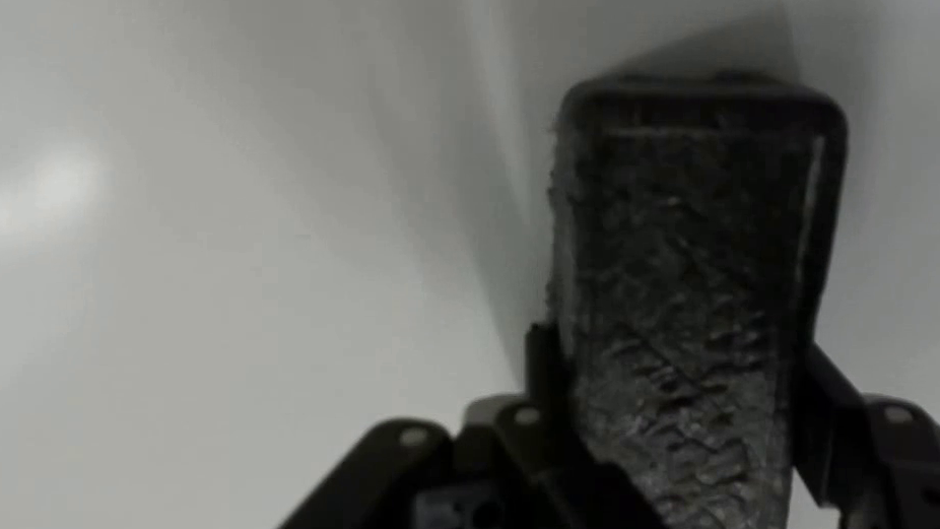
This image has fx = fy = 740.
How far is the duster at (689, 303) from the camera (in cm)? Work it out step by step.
Actual span: about 5.0 cm
Edge pixels: (549, 284), (814, 321)
Span in pixels = sqrt((814 - 549)^2 + (321 - 284)^2) = 268 px
Depth = focal length * actual span / span in pixels = 740 * 5.0 / 268 = 13.8 cm
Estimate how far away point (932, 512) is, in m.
0.09
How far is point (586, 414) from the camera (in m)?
0.14
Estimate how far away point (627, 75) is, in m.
0.14
